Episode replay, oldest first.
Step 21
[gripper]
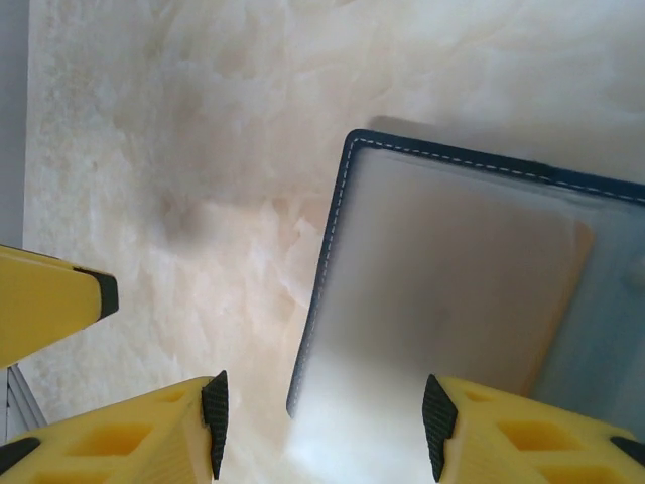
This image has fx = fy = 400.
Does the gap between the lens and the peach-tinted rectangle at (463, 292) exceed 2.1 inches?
Yes
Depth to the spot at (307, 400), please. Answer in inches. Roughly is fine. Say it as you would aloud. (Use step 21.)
Six inches
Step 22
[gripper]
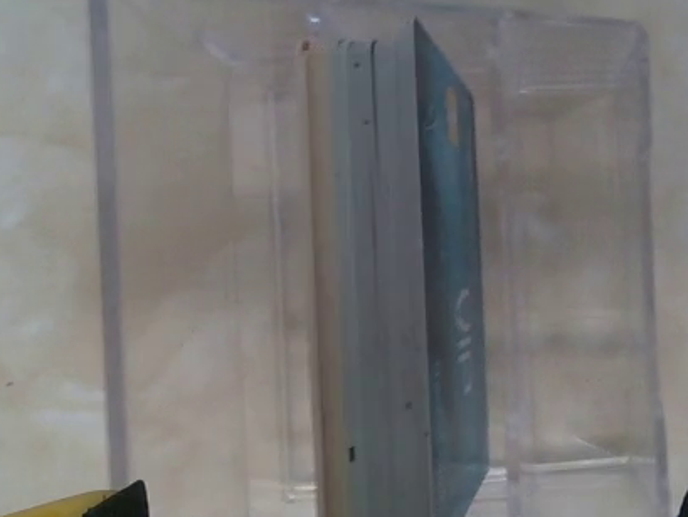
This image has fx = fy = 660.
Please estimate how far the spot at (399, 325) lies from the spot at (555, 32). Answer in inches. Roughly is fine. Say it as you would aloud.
Four inches
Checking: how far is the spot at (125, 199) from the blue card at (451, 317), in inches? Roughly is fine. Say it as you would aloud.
Four inches
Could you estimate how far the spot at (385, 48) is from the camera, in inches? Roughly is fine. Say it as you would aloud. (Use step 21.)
Five inches
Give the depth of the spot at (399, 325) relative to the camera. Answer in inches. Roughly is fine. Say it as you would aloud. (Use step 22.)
Four inches
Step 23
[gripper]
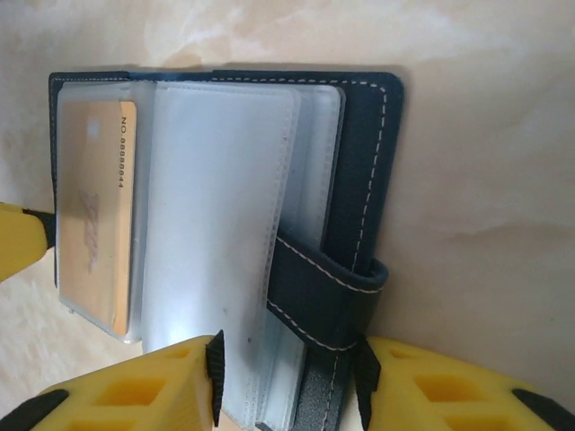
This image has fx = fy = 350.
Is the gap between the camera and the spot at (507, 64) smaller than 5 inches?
Yes
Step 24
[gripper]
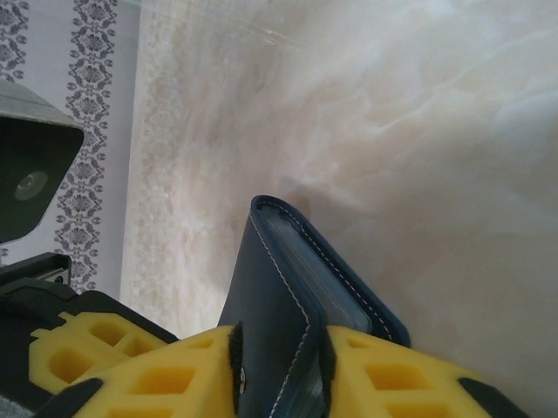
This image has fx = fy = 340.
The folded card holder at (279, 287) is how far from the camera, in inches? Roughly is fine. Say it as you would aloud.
Four inches
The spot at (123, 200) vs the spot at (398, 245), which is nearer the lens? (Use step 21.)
The spot at (398, 245)
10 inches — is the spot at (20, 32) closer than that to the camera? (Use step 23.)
Yes
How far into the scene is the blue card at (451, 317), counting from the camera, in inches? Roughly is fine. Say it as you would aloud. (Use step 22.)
Four inches
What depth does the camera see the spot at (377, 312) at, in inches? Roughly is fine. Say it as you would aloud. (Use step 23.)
Four inches
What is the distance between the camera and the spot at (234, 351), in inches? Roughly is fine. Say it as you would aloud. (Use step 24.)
Three inches
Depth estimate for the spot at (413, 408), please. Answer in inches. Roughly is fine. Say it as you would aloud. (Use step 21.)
Five inches
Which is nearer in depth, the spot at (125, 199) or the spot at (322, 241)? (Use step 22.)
The spot at (322, 241)
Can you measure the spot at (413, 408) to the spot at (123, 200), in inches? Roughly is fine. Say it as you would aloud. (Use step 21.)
Nine inches
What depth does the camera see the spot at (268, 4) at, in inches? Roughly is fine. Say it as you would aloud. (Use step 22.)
Seven inches
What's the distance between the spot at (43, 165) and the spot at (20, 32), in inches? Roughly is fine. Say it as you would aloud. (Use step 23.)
Three inches
